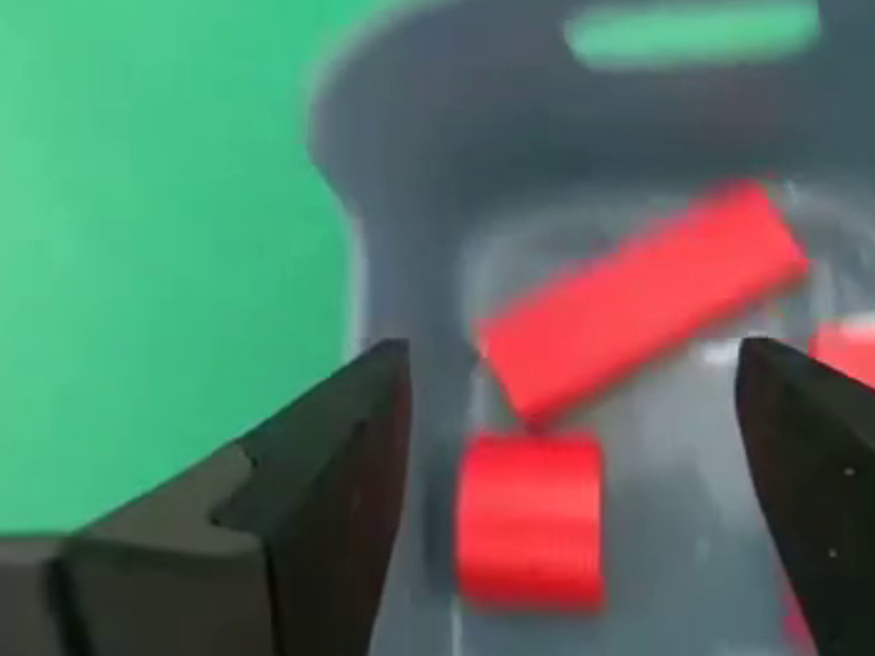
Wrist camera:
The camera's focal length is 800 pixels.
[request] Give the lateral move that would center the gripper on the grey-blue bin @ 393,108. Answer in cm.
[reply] left by 3.0 cm
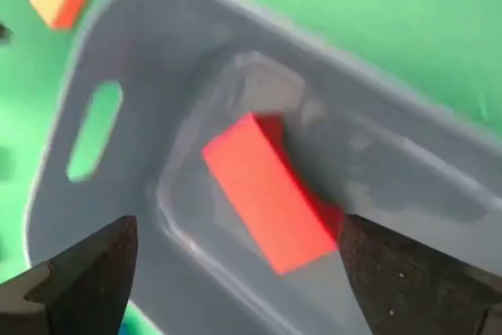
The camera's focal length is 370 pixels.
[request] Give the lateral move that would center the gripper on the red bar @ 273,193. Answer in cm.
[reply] right by 1.8 cm
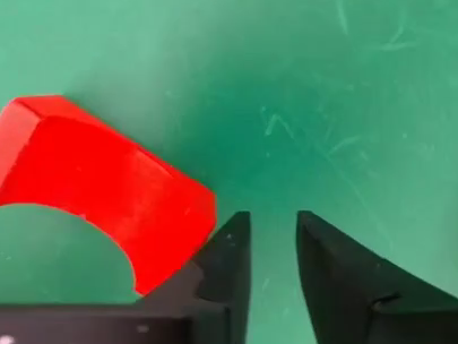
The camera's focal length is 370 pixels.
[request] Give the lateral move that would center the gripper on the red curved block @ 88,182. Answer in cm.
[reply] left by 5.3 cm
